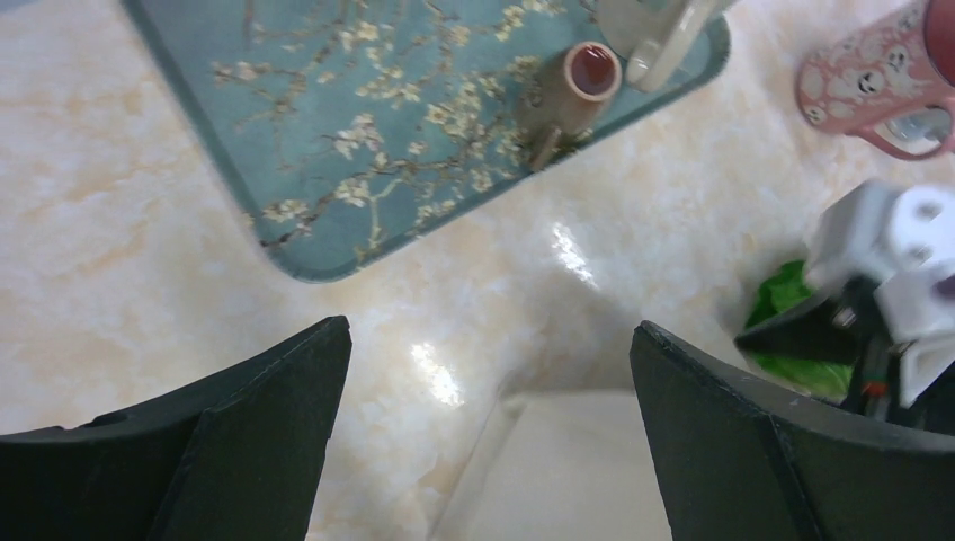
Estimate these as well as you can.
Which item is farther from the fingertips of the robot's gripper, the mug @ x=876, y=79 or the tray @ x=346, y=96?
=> The mug
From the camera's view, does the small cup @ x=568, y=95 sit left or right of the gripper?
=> Right
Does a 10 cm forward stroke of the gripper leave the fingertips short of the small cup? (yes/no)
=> Yes
